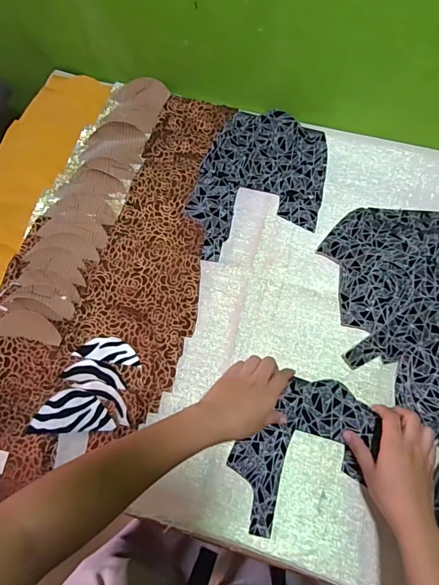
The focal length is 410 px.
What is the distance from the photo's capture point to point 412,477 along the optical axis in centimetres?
46.1

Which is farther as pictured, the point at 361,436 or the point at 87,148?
the point at 87,148

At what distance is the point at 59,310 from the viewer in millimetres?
569

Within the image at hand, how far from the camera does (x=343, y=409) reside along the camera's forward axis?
0.53 meters

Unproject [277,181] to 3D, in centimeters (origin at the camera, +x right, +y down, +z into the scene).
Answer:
(8.8, -17.1, 62.1)

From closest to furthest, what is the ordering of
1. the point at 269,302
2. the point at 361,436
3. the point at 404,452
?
the point at 404,452
the point at 361,436
the point at 269,302

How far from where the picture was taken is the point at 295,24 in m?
0.50

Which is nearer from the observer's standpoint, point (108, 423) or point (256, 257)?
point (108, 423)

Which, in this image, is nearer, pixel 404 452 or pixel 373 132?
pixel 404 452

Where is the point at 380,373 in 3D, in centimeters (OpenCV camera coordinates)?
(20.8, 10.2, 54.5)

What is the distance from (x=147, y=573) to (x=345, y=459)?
0.942ft

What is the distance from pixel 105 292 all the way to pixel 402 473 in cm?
42.2

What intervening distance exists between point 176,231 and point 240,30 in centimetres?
28.8

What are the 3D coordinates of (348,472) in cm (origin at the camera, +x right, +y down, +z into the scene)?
(15.4, 21.3, 51.2)

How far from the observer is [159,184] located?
24.55 inches

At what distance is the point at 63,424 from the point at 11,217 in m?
0.32

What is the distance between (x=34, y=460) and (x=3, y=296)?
0.720 ft

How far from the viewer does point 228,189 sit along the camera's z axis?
61.8cm

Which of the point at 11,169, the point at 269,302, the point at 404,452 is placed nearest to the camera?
the point at 404,452

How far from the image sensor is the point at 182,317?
1.872 ft

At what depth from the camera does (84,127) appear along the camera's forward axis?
2.126 feet

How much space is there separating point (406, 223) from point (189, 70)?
0.41m

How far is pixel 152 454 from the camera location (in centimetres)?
38.8
